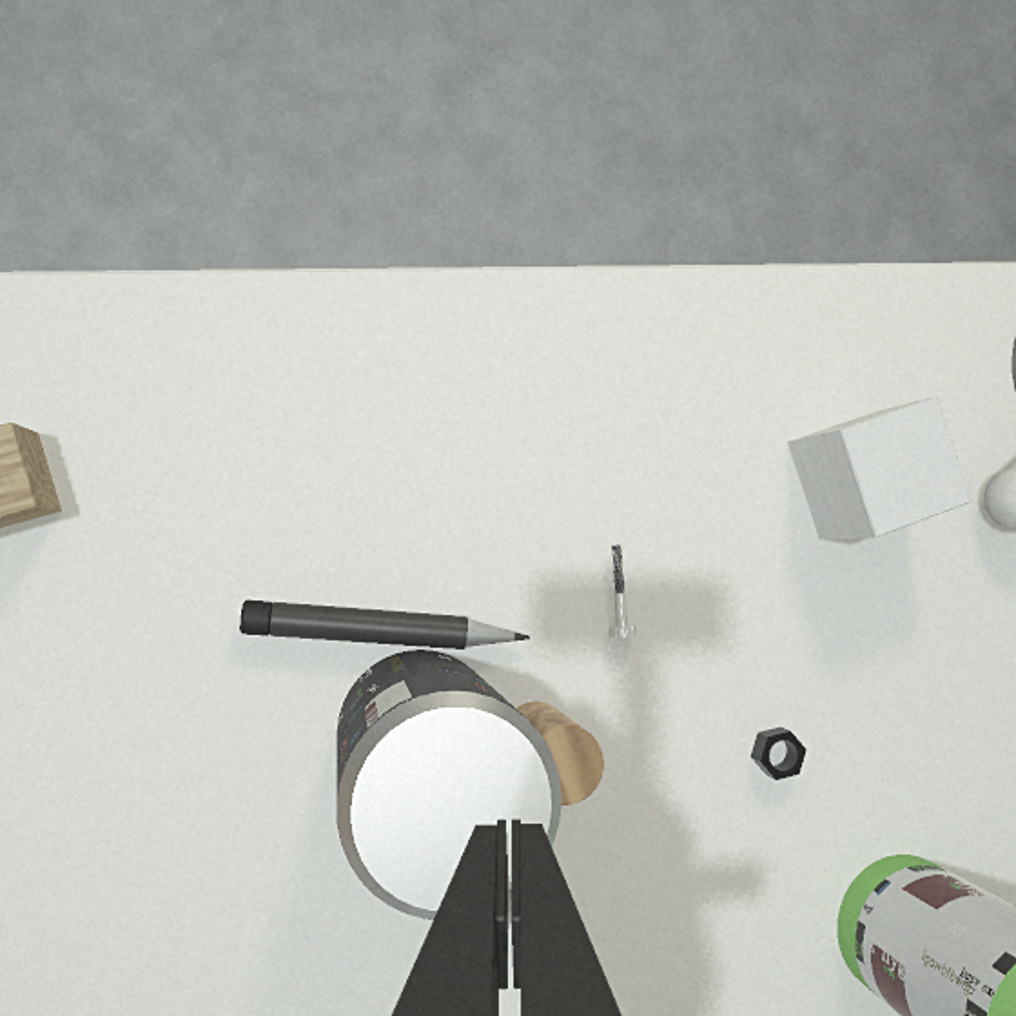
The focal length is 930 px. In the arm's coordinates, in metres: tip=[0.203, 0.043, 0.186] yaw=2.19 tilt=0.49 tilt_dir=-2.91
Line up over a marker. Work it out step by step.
Marker: pixel (369, 626)
Where the gripper would land: (441, 730)
Error right in the image ~ -0.017 m
Error up in the image ~ 0.022 m
Image right, in the arm's axes = (cos(yaw), sin(yaw)) = (cos(2.19), sin(2.19)) = (-0.580, 0.814)
Image up, in the arm's axes = (-sin(yaw), cos(yaw)) = (-0.814, -0.580)
Move = error right * image right + error up * image up = -0.017 * (-0.580, 0.814) + 0.022 * (-0.814, -0.580) = (-0.008, -0.027) m
Target = tip + move = (0.203, 0.043) + (-0.008, -0.027) = (0.195, 0.016) m
Distance to move = sqrt((-0.008)**2 + (-0.027)**2) = 0.028 m
Lined up before moving (within 0.02 m)? 0.028 >= 0.02, so no
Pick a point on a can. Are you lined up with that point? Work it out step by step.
Can: pixel (432, 775)
Where the gripper would land: (441, 730)
Error right in the image ~ -0.003 m
Error up in the image ~ -0.013 m
Image right, in the arm's axes = (cos(yaw), sin(yaw)) = (cos(2.19), sin(2.19)) = (-0.580, 0.814)
Image up, in the arm's axes = (-sin(yaw), cos(yaw)) = (-0.814, -0.580)
Move = error right * image right + error up * image up = -0.003 * (-0.580, 0.814) + (-0.013) * (-0.814, -0.580) = (0.012, 0.005) m
Target = tip + move = (0.203, 0.043) + (0.012, 0.005) = (0.215, 0.048) m
Distance to move = sqrt(0.012**2 + 0.005**2) = 0.013 m
Lined up (within 0.02 m)? 0.013 < 0.02, so yes
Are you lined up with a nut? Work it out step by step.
Nut: pixel (791, 753)
Where the gripper would land: (441, 730)
Error right in the image ~ 0.167 m
Error up in the image ~ -0.043 m
Image right, in the arm's axes = (cos(yaw), sin(yaw)) = (cos(2.19), sin(2.19)) = (-0.580, 0.814)
Image up, in the arm's axes = (-sin(yaw), cos(yaw)) = (-0.814, -0.580)
Move = error right * image right + error up * image up = 0.167 * (-0.580, 0.814) + (-0.043) * (-0.814, -0.580) = (-0.062, 0.161) m
Target = tip + move = (0.203, 0.043) + (-0.062, 0.161) = (0.141, 0.204) m
Distance to move = sqrt((-0.062)**2 + 0.161**2) = 0.173 m
Lined up (within 0.02 m)? 0.173 >= 0.02, so no
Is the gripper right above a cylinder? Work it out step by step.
Cylinder: pixel (568, 750)
Where the gripper would land: (441, 730)
Error right in the image ~ 0.053 m
Error up in the image ~ -0.023 m
Image right, in the arm's axes = (cos(yaw), sin(yaw)) = (cos(2.19), sin(2.19)) = (-0.580, 0.814)
Image up, in the arm's axes = (-sin(yaw), cos(yaw)) = (-0.814, -0.580)
Move = error right * image right + error up * image up = 0.053 * (-0.580, 0.814) + (-0.023) * (-0.814, -0.580) = (-0.012, 0.056) m
Target = tip + move = (0.203, 0.043) + (-0.012, 0.056) = (0.191, 0.099) m
Distance to move = sqrt((-0.012)**2 + 0.056**2) = 0.057 m
Lined up (within 0.02 m)? 0.057 >= 0.02, so no
